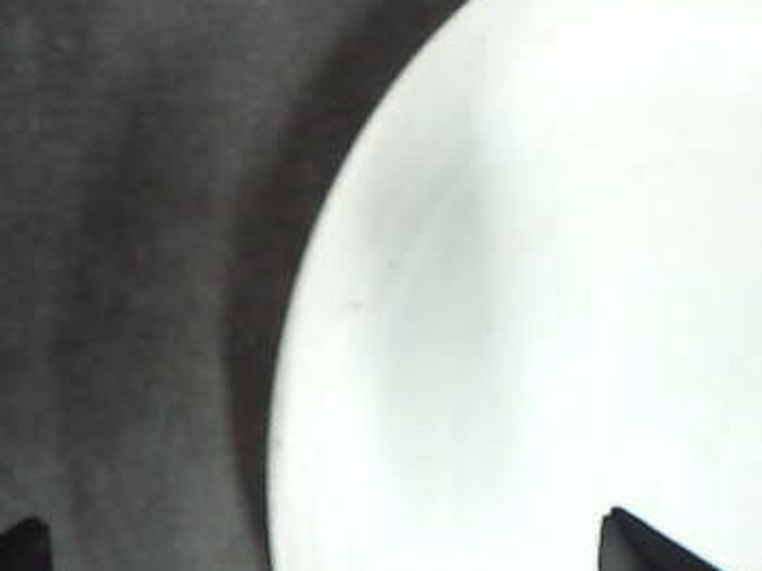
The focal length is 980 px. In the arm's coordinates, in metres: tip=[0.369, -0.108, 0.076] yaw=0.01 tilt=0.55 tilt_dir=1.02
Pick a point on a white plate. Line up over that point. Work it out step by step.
White plate: pixel (656, 250)
Where the gripper would land: (270, 515)
Gap right in the image ≈ 0.085 m
Gap up in the image ≈ 0.048 m
Image right, in the arm's axes = (cos(yaw), sin(yaw)) = (cos(0.01), sin(0.01)) = (1.000, 0.010)
Image up, in the arm's axes = (-sin(yaw), cos(yaw)) = (-0.010, 1.000)
Move = gap right × image right + gap up × image up = 0.085 × (1.000, 0.010) + 0.048 × (-0.010, 1.000) = (0.085, 0.049) m
Goal = tip + move = (0.369, -0.108) + (0.085, 0.049) = (0.454, -0.059) m
Distance to move = √(0.085² + 0.049²) = 0.098 m
Lined up already (within 0.02 m)? 0.098 ≥ 0.02, so no
